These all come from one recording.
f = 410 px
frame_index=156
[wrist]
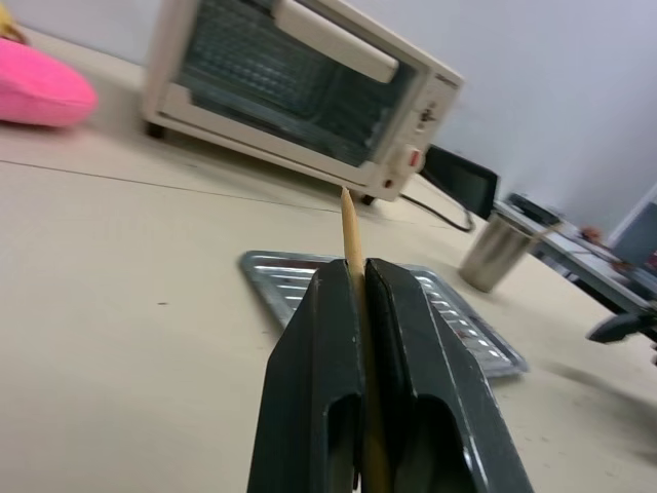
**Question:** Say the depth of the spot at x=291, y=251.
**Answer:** 33.0 cm

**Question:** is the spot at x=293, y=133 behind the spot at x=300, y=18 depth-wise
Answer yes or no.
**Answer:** yes

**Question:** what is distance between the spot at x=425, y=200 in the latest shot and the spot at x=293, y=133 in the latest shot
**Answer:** 36.6 cm

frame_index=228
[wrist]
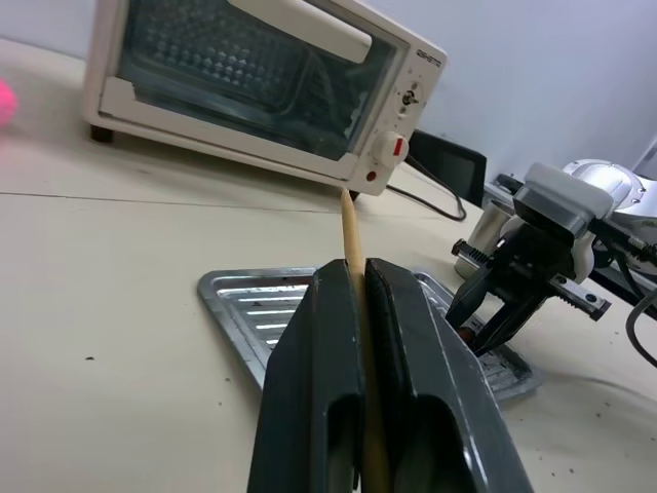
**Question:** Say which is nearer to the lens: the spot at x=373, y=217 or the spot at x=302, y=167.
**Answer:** the spot at x=302, y=167

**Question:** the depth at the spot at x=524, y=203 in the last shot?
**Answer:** 25.4 cm

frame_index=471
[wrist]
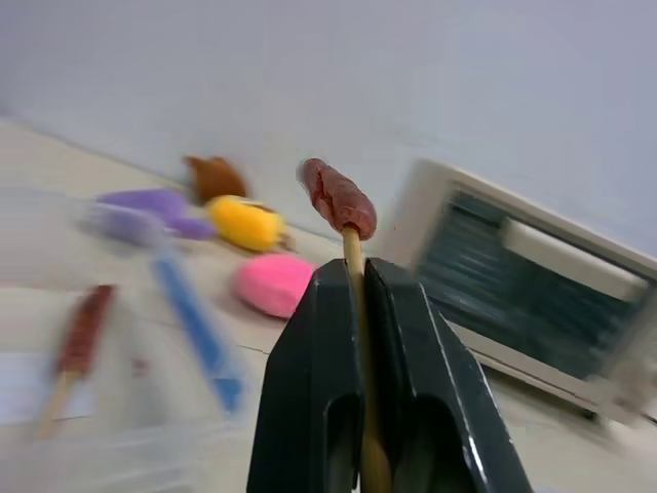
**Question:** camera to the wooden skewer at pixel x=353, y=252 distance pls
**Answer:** 10.4 cm

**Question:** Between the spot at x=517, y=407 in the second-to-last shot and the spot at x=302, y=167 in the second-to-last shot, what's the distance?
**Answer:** 28.3 cm

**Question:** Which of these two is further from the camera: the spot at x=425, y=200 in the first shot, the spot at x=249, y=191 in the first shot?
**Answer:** the spot at x=425, y=200 in the first shot

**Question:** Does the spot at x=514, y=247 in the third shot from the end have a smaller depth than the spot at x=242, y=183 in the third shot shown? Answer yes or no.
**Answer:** yes

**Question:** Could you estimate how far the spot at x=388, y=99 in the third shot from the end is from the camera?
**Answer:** 44.0 cm

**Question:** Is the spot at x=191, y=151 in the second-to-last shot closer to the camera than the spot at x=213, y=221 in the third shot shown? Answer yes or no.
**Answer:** yes

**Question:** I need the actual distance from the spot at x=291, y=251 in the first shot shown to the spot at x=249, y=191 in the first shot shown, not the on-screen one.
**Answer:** 9.8 cm

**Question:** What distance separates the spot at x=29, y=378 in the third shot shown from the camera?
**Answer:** 20.3 cm

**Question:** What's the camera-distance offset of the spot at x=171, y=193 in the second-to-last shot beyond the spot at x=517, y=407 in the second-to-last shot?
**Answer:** 5.8 cm

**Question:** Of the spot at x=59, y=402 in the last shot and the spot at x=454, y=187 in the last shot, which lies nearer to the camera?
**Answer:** the spot at x=59, y=402 in the last shot

